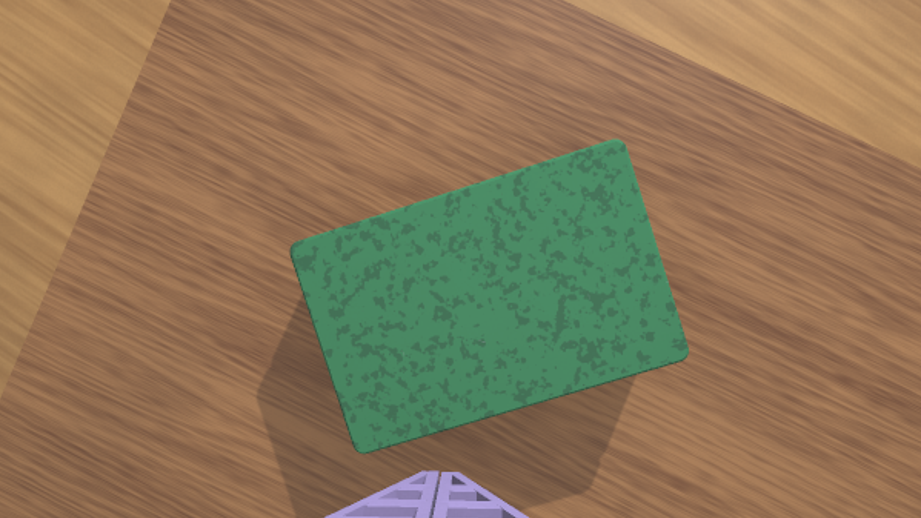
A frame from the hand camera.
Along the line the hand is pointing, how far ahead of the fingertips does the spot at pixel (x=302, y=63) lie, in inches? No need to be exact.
3 inches
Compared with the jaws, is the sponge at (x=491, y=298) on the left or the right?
Right
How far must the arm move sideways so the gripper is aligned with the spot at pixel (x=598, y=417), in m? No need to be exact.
Right: 0.06 metres
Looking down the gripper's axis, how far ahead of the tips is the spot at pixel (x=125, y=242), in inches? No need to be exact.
3 inches
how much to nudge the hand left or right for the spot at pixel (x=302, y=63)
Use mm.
Left: 60 millimetres
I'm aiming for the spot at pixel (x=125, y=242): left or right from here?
Left
